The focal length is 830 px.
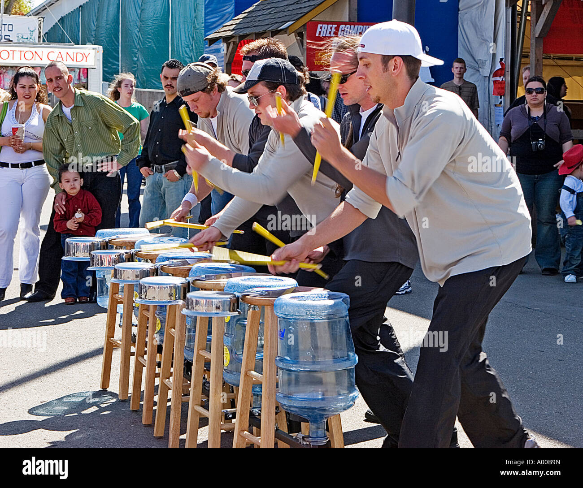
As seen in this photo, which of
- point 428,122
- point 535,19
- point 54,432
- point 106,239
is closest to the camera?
point 428,122

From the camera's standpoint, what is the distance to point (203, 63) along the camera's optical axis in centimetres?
505

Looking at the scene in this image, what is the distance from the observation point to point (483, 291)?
3072mm

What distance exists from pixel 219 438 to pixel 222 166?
127 cm

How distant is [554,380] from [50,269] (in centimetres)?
481

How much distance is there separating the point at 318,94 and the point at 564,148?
287 cm

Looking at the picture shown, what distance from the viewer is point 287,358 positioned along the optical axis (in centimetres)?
333

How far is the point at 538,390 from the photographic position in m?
5.00

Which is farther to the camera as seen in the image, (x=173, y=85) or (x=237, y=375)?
(x=173, y=85)

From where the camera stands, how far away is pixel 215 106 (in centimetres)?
509

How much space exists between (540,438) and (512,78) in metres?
10.2

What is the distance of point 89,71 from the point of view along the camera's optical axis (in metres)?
25.3

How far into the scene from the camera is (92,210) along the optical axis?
7.61 meters

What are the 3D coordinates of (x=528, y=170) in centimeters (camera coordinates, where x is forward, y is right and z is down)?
(931, 268, -82)

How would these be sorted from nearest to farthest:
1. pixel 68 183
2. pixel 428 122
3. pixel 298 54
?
pixel 428 122 → pixel 68 183 → pixel 298 54

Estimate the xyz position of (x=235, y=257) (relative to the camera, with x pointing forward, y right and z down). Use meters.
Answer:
(4.23, -0.29, 0.07)

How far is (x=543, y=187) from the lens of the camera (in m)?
9.27

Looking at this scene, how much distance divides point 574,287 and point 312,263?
5.29 metres

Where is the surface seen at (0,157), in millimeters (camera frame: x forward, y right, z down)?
(7715, -2714, -804)

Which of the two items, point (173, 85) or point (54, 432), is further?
point (173, 85)

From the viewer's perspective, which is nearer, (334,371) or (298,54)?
(334,371)

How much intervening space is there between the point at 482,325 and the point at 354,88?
1350mm

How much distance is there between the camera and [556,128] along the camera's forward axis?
9.27 m
